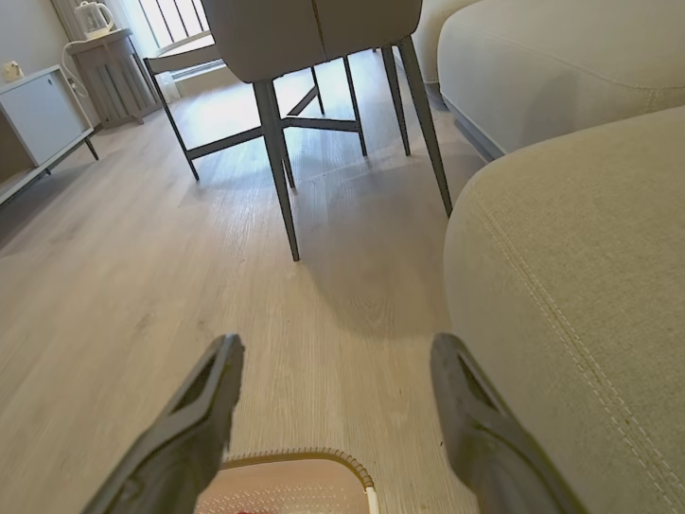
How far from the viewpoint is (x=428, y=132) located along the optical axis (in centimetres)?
108.0

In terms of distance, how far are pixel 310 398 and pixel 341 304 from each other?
9.47 inches

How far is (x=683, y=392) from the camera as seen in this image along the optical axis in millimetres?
250

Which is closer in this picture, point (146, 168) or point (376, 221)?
point (376, 221)

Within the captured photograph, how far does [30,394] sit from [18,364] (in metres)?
0.159

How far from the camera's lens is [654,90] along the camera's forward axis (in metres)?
0.613

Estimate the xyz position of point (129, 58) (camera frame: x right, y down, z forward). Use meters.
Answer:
(-1.320, -1.232, 2.870)

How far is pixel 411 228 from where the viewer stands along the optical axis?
3.682ft

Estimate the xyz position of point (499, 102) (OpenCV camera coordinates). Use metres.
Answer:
(0.360, -0.356, 1.090)

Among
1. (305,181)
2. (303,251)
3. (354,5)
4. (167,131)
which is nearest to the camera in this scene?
(354,5)

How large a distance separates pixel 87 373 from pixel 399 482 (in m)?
0.731

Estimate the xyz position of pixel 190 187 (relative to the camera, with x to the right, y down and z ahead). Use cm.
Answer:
(-59.4, -27.1, 181.7)

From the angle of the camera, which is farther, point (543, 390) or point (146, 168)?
point (146, 168)

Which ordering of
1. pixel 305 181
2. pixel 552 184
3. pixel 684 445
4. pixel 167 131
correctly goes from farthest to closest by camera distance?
1. pixel 167 131
2. pixel 305 181
3. pixel 552 184
4. pixel 684 445

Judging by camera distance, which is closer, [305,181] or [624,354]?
[624,354]

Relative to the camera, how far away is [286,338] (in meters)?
0.903

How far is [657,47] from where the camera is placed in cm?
68.3

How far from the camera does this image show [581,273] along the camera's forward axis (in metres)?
0.340

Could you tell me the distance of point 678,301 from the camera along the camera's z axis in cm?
28.6

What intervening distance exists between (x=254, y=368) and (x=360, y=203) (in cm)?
62.3

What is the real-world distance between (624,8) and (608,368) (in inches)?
35.09

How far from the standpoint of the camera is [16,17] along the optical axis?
2650 mm

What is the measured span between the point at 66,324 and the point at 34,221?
3.603 ft
